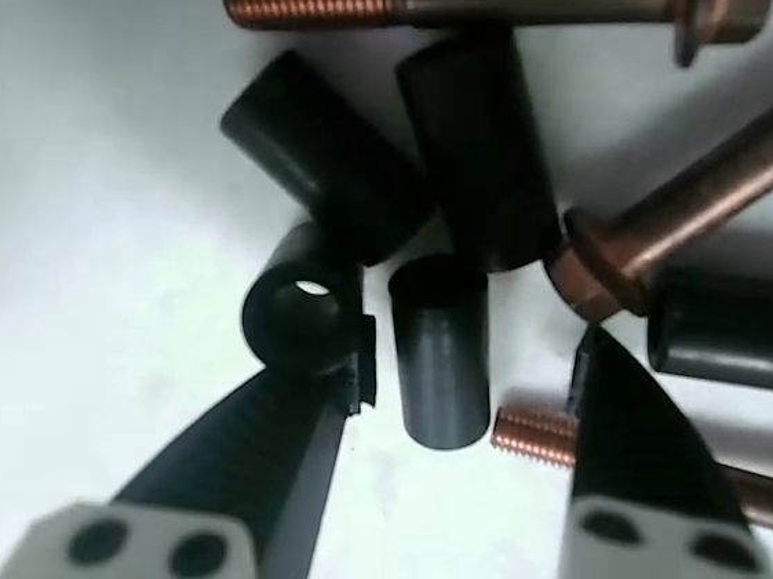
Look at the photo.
Wider than 3 centimetres? I mean the black sleeve.
1) No
2) Yes
Answer:
1
how far away is the black sleeve at (440, 352) from the tabletop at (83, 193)
1) 12.7 centimetres
2) 7.9 centimetres
3) 20.3 centimetres
4) 32.6 centimetres
Answer:
2
What is the maximum extent of the black sleeve?
1) 3.8 centimetres
2) 9.0 centimetres
3) 5.8 centimetres
Answer:
1
